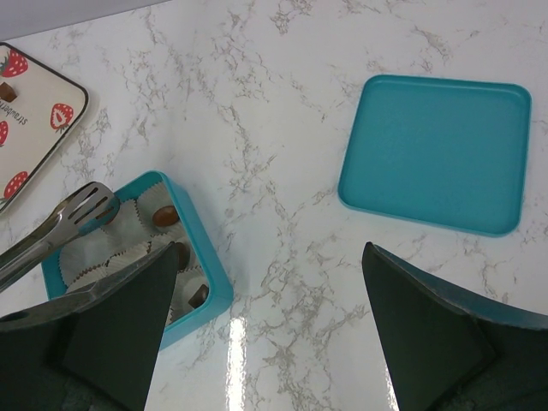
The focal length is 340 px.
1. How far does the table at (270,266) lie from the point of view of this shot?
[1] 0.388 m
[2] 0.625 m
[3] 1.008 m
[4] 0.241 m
1
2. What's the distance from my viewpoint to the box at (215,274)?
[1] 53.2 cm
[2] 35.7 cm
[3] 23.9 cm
2
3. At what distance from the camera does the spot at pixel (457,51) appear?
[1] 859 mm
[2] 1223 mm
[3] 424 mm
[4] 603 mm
3
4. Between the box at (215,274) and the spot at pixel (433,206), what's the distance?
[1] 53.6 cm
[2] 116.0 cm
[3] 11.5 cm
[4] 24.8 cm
4
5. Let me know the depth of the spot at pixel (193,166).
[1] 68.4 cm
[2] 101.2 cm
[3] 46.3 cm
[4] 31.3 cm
3
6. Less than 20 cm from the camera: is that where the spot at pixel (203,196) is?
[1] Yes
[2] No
2
